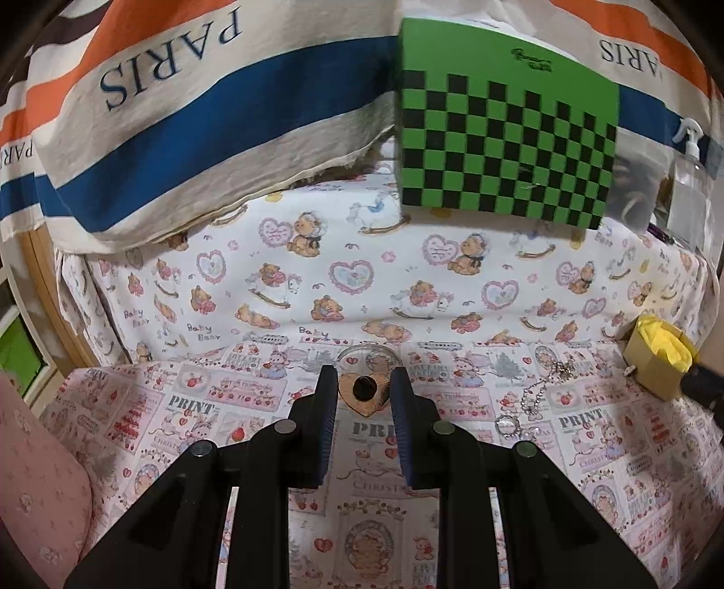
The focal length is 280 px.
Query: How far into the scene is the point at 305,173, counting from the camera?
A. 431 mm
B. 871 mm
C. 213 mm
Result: C.
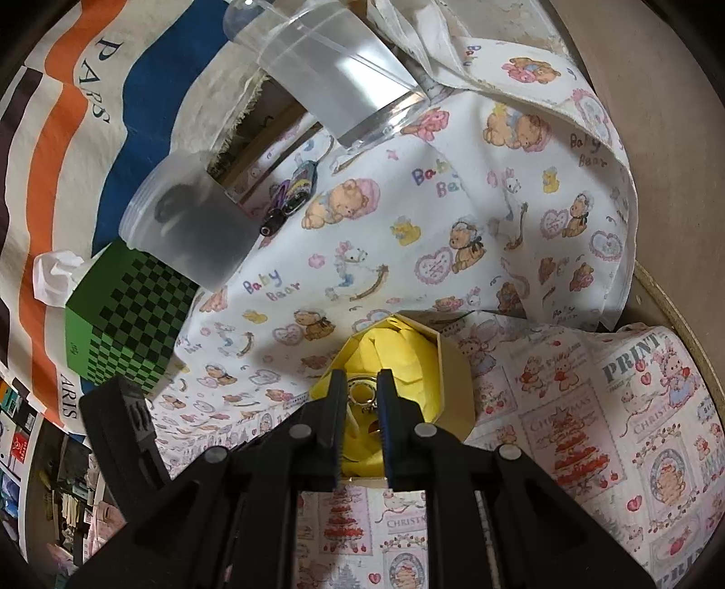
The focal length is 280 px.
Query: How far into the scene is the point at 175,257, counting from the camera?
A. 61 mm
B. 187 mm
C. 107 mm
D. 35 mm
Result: B.
